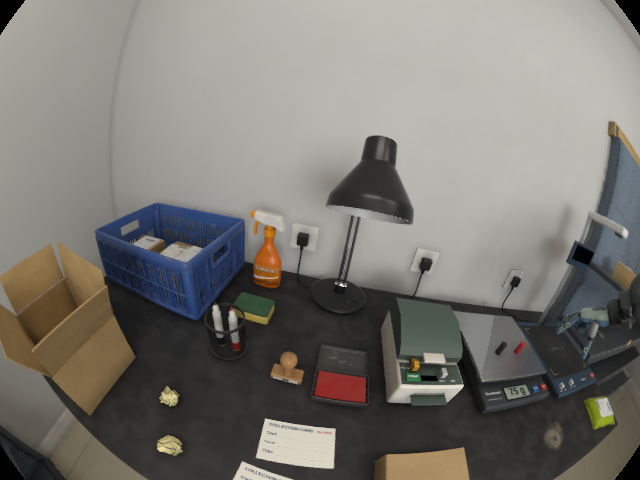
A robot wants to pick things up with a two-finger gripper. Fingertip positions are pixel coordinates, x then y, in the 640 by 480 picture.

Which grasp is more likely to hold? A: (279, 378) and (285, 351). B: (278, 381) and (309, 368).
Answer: A

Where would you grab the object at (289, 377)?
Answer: [[275, 361], [301, 367]]

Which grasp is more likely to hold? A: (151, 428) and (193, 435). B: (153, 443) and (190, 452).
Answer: B

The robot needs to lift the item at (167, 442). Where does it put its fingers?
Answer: [[162, 459], [180, 435]]

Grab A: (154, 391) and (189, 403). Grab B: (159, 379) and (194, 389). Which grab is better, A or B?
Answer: A

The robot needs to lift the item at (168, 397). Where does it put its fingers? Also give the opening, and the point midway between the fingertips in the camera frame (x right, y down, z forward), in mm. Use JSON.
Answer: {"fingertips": [[159, 406], [182, 392]], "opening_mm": 57, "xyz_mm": [-269, 288, 280]}

